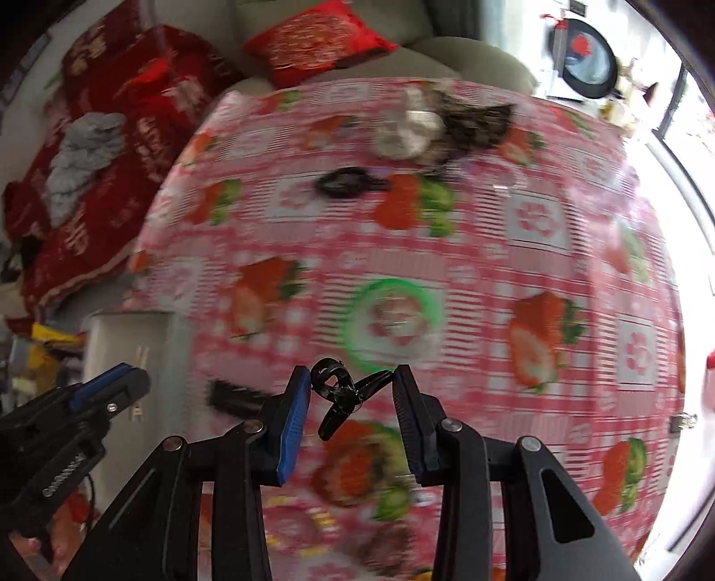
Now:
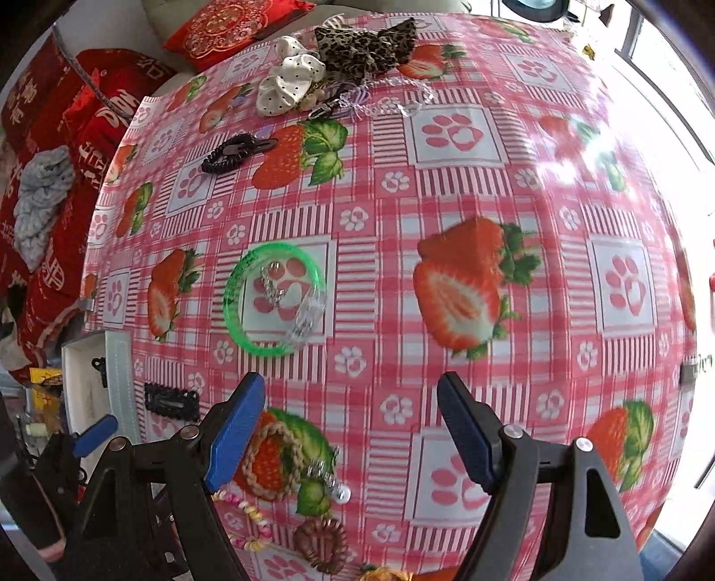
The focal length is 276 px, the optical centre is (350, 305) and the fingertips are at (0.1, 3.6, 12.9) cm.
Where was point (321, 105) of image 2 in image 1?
[435, 165]
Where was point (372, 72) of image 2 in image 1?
[476, 146]
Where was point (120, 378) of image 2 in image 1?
[176, 366]
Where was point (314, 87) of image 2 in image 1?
[428, 145]
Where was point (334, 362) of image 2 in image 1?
[439, 386]
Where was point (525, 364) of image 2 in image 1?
[567, 402]
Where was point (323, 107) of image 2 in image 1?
[437, 167]
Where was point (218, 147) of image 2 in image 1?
[330, 171]
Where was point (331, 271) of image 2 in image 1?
[444, 313]
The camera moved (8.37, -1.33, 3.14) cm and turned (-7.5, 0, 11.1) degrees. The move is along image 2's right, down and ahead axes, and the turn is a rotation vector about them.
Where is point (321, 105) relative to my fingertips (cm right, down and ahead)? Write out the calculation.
Match in image 1: (435, 165)
Lens distortion: too large to triangulate
Estimated depth ≈ 20.1 cm
Right of the camera ≈ -2.6 cm
Down from the camera ≈ -18.1 cm
From the fingertips = (right, down, depth) − fingertips = (-2.6, -18.1, 20.1) − (0.1, 3.6, 12.9) = (-2.7, -21.7, 7.2) cm
Between the fingers? no
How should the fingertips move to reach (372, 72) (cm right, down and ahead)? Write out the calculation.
Match in image 1: (476, 146)
Lens distortion: too large to triangulate
Estimated depth ≈ 18.7 cm
Right of the camera ≈ 2.0 cm
Down from the camera ≈ -21.6 cm
From the fingertips = (right, down, depth) − fingertips = (2.0, -21.6, 18.7) − (0.1, 3.6, 12.9) = (1.9, -25.2, 5.8) cm
Between the fingers? no
